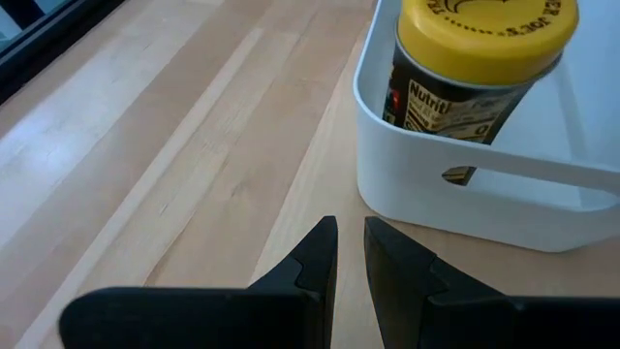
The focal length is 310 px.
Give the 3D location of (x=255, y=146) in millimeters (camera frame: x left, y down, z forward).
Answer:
(38, -20, 209)

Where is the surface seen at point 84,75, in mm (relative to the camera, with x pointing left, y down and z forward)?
(187, -84, 254)

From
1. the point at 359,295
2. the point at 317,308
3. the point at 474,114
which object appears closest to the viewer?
the point at 317,308

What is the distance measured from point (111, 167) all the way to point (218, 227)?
90 mm

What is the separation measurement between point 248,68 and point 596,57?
0.230 meters

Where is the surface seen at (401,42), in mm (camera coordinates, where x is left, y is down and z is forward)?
(-29, -44, 102)

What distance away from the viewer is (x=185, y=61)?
0.847ft

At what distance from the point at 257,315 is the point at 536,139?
0.224 metres

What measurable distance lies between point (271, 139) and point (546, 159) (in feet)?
0.504

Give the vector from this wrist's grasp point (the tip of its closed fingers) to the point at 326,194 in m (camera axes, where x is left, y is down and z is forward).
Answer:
(0.002, -0.009, 0.078)

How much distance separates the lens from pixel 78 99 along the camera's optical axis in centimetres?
24.0

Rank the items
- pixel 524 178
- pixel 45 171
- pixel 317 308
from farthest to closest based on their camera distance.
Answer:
pixel 45 171, pixel 524 178, pixel 317 308

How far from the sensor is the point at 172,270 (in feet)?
0.547

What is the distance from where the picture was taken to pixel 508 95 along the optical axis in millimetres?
98

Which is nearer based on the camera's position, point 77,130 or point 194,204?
point 194,204

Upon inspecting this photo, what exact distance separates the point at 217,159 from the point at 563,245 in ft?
0.640

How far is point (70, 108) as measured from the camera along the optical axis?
9.25 inches

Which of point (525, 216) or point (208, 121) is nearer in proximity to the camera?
point (525, 216)

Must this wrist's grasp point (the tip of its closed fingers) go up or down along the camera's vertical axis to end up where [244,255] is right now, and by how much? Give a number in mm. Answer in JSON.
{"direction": "down", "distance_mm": 23}

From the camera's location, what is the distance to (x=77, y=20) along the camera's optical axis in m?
0.280

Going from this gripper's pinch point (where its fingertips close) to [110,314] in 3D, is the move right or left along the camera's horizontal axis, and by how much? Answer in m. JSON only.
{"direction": "left", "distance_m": 0.033}

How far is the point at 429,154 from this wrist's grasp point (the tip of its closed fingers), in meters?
0.041

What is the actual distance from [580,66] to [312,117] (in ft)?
0.571

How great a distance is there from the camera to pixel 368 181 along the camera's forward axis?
5.93 inches

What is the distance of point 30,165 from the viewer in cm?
20.8

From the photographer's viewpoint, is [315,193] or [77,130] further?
[77,130]

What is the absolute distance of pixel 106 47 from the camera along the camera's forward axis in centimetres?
27.2
